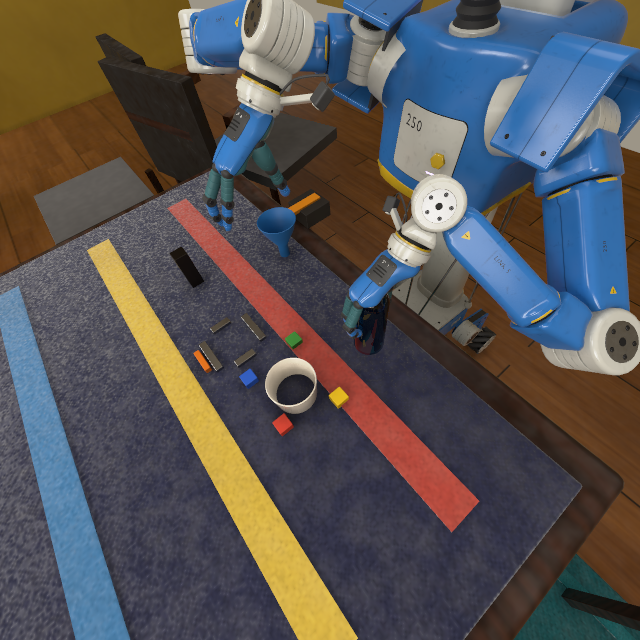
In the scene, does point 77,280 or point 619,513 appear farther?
point 619,513

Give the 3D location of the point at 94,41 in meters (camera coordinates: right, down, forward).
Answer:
(-2.305, -2.846, 3.321)

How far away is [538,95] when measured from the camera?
0.445 metres

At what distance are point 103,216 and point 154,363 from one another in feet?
4.052

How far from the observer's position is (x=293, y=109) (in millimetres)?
2973

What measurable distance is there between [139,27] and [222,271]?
4265 mm

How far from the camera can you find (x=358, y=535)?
54.1cm

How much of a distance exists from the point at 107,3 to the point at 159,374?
4.443m

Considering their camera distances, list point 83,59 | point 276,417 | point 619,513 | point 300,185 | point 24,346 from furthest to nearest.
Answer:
point 83,59
point 300,185
point 619,513
point 24,346
point 276,417

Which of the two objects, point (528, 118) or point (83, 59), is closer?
point (528, 118)

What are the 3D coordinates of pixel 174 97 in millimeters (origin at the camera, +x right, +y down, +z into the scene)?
(-529, -810, 1182)

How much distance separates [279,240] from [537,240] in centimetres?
168.3

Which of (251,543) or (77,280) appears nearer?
(251,543)

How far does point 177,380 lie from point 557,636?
1324mm

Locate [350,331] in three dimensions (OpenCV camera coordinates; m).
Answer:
(0.050, 0.019, 0.535)

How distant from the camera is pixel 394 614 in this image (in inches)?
19.03

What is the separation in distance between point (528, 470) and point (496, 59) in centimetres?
67.4

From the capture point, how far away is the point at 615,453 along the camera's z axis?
1.223 metres

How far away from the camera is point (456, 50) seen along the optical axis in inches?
20.82

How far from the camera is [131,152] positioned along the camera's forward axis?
111.92 inches

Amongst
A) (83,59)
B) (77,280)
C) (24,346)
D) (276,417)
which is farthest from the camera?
(83,59)

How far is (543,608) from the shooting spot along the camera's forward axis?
3.282 feet

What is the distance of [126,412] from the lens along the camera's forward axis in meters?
0.703
